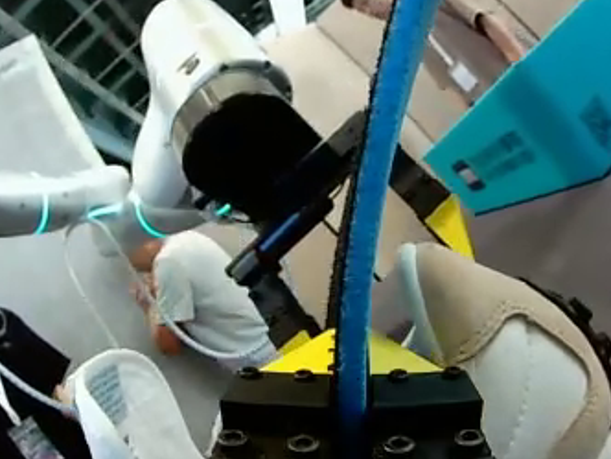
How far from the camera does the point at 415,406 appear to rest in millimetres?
72

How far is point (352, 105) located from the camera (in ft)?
5.88

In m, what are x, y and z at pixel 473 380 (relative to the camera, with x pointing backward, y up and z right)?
(-0.090, -0.041, 0.043)

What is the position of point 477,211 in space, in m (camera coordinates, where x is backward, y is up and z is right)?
(-0.608, 0.027, 0.289)

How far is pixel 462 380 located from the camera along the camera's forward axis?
0.259 feet

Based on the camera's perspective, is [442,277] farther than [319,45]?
No

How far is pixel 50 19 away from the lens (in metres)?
3.39

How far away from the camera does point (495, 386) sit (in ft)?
0.28

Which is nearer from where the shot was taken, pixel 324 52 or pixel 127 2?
pixel 324 52

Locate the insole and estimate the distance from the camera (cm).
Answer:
(411, 50), 5.7 cm

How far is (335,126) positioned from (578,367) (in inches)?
68.07

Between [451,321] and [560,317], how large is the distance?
0.111ft

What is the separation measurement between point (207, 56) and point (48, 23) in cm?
494.3

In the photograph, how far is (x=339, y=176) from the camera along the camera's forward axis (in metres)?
0.23

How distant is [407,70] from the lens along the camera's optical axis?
0.06m

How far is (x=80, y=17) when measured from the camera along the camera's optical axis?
3705 millimetres

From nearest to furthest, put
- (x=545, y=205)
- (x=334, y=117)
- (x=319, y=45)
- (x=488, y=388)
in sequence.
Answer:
(x=488, y=388), (x=545, y=205), (x=334, y=117), (x=319, y=45)

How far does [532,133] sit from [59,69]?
551.0 cm
